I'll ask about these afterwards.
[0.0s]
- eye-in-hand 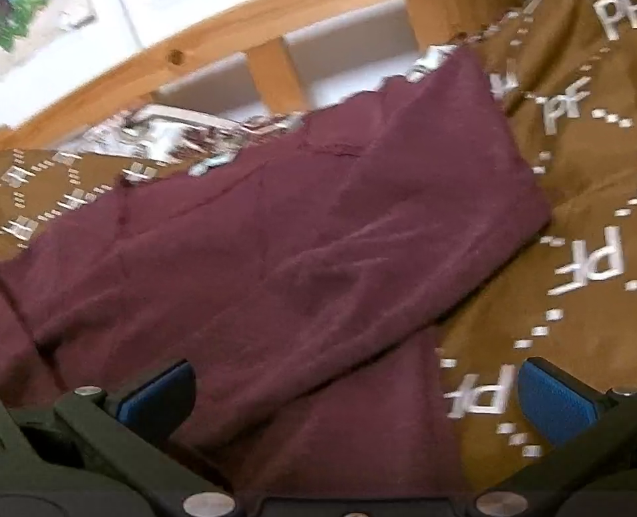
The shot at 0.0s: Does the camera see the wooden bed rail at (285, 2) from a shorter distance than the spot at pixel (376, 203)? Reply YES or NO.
NO
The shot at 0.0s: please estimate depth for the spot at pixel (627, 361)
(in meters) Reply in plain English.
Maybe 0.150 metres.
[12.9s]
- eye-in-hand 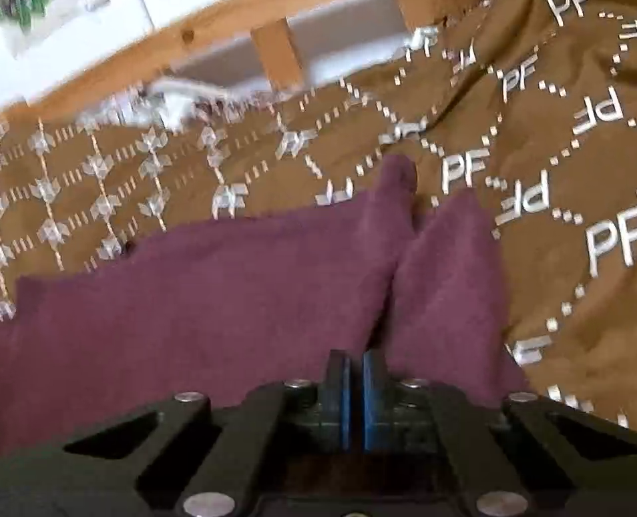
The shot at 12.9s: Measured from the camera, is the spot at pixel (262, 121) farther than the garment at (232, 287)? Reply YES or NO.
YES
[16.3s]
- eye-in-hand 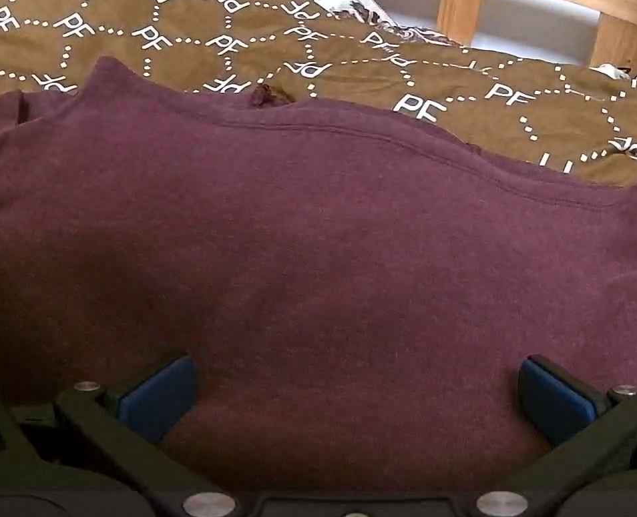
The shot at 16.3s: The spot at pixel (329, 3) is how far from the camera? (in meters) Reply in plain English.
Looks like 0.524 metres.
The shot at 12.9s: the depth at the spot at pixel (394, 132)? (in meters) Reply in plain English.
That's 0.365 metres.
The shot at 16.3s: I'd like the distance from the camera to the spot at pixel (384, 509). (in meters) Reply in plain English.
Somewhere near 0.056 metres.
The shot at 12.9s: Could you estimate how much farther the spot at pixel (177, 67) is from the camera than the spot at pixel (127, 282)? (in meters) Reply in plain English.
0.273 metres farther.
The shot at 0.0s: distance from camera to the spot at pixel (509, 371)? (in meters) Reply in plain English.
Around 0.186 metres.
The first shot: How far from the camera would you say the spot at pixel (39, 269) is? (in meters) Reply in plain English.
I'd estimate 0.439 metres.
